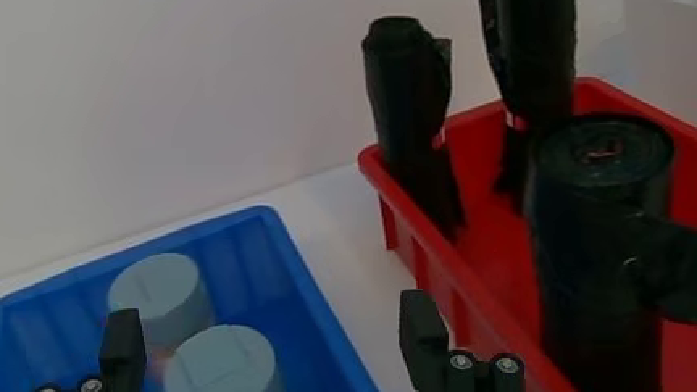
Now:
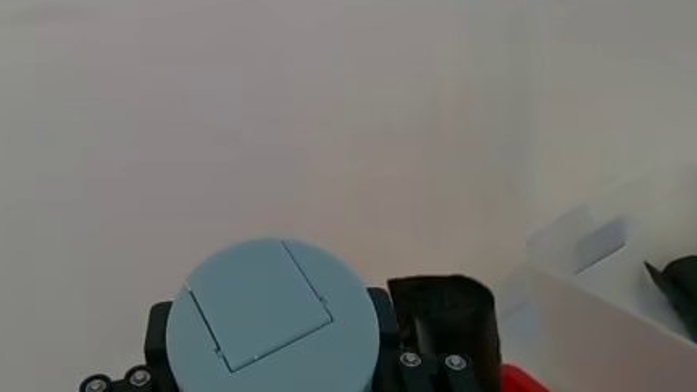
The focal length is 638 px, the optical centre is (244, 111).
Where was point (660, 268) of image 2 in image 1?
out of view
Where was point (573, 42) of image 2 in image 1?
out of view
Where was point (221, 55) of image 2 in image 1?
out of view
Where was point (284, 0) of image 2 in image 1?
out of view
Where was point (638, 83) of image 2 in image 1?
out of view
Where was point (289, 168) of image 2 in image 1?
out of view
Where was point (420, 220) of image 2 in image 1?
out of view
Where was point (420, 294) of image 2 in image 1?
out of view
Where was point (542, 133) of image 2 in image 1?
out of view
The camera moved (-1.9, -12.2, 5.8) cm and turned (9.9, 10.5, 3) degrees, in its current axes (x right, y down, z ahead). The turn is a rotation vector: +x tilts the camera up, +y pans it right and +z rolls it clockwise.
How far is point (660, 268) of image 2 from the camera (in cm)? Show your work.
Match in image 1: out of view, so can't triangulate
Depth ≈ 53.3 cm
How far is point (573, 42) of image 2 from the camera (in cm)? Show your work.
Match in image 1: out of view, so can't triangulate
Depth ≈ 51.7 cm
